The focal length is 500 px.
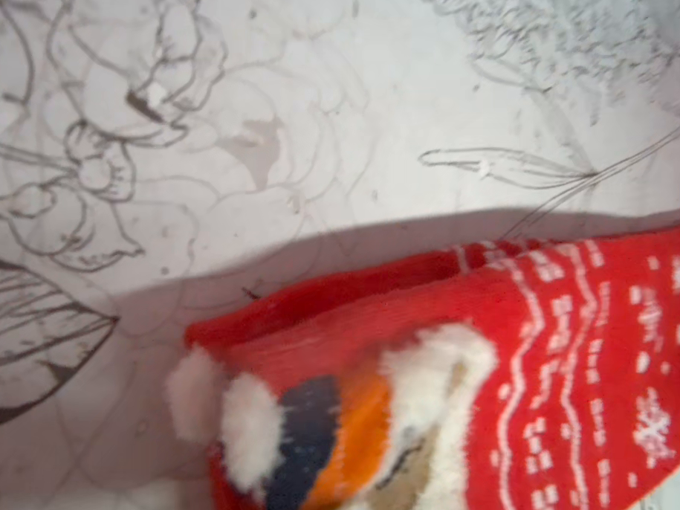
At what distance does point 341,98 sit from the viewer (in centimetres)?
11.6

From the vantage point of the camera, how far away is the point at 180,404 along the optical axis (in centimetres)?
9.4

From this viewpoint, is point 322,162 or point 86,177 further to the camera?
point 322,162

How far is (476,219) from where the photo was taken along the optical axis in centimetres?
14.1

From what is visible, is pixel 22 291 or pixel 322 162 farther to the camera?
pixel 322 162

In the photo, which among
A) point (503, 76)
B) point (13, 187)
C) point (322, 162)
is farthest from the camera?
point (503, 76)

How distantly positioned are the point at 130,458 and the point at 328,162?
2.69 inches

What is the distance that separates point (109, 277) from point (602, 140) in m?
0.165

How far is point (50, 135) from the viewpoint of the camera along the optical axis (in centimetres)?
8.5

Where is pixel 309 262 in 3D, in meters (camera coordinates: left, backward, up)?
(0.007, -0.111, -0.002)

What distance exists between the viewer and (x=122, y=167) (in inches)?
3.58

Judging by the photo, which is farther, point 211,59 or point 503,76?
point 503,76

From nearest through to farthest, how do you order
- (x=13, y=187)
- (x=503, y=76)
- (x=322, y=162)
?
1. (x=13, y=187)
2. (x=322, y=162)
3. (x=503, y=76)

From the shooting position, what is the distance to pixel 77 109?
8.8 centimetres

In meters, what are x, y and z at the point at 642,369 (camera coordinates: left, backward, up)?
(-0.100, -0.160, -0.036)

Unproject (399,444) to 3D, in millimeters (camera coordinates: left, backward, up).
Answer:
(-12, -95, -34)

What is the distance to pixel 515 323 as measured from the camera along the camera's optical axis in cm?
11.5

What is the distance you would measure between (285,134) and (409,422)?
6.1 centimetres

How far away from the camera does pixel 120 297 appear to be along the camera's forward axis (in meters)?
0.091

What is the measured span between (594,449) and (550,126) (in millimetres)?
94

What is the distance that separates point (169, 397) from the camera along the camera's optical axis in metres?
0.095

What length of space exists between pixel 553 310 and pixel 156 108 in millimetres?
100

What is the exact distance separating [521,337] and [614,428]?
61mm
